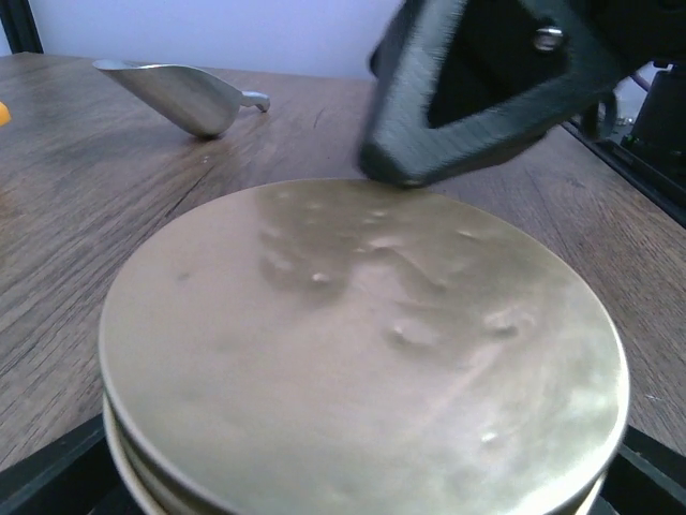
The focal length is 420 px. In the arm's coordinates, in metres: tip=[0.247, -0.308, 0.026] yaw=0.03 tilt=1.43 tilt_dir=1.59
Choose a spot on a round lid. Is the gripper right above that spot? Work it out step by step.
Round lid: at (332, 348)
Spot straight below the gripper: (350, 414)
Gap right in the image ≈ -0.005 m
Gap up in the image ≈ -0.016 m (measured in the arm's xy plane; from this camera angle, the point appears above the landing spot)
Image right, in the arm's axes = (cos(yaw), sin(yaw)) = (cos(0.03), sin(0.03)) = (1.000, 0.030)
Image up, in the arm's axes = (-sin(yaw), cos(yaw)) = (-0.030, 1.000)
Move = gap right × image right + gap up × image up = -0.005 × (1.000, 0.030) + (-0.016) × (-0.030, 1.000) = (-0.005, -0.016) m
New position = tip + move = (0.247, -0.308) + (-0.005, -0.016) = (0.242, -0.324) m
Distance to move = √((-0.005)² + (-0.016)²) = 0.017 m
Lined up (within 0.02 m)? 0.017 < 0.02, so yes
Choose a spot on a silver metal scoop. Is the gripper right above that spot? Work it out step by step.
Silver metal scoop: at (194, 99)
Spot straight below the gripper: (350, 414)
Gap right in the image ≈ -0.109 m
Gap up in the image ≈ 0.246 m
Image right, in the arm's axes = (cos(yaw), sin(yaw)) = (cos(0.03), sin(0.03)) = (1.000, 0.030)
Image up, in the arm's axes = (-sin(yaw), cos(yaw)) = (-0.030, 1.000)
Move = gap right × image right + gap up × image up = -0.109 × (1.000, 0.030) + 0.246 × (-0.030, 1.000) = (-0.116, 0.243) m
New position = tip + move = (0.247, -0.308) + (-0.116, 0.243) = (0.131, -0.065) m
Distance to move = √((-0.116)² + 0.243²) = 0.269 m
Lined up (within 0.02 m)? 0.269 ≥ 0.02, so no
